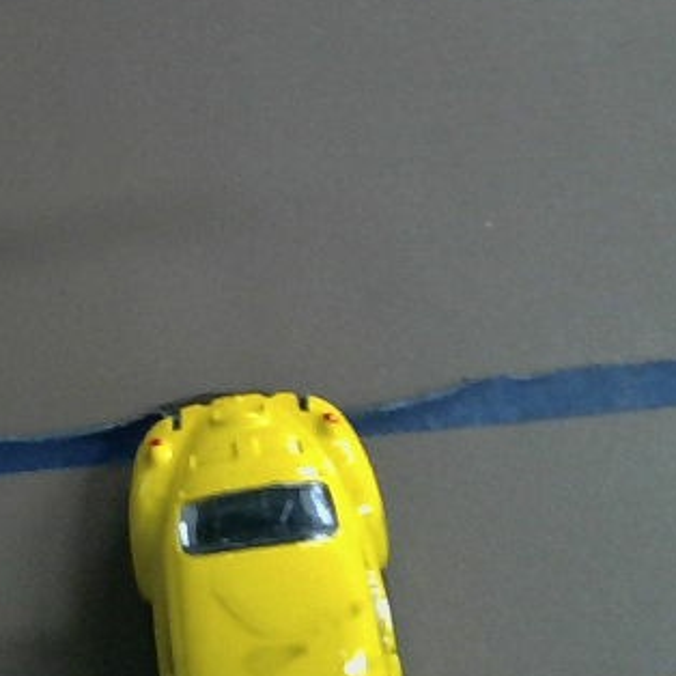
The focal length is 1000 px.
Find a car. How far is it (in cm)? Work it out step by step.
Location: (257, 504)
Opposite edges: (155, 638), (387, 600)
Size in pixels = √((387 - 155)² + (638 - 600)²) = 235 px
Real size ≈ 4.0 cm
Depth = focal length × real size / size in pixels = 1000 × 4.0 / 235 = 17.0 cm
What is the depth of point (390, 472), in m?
0.202
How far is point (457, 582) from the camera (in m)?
0.200
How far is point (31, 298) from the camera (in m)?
0.206
